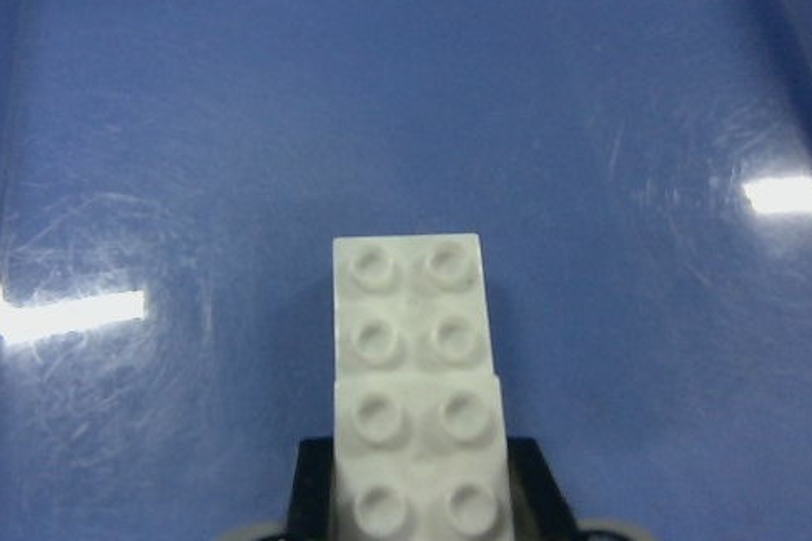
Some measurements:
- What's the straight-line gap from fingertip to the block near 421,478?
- 2.1 centimetres, roughly.
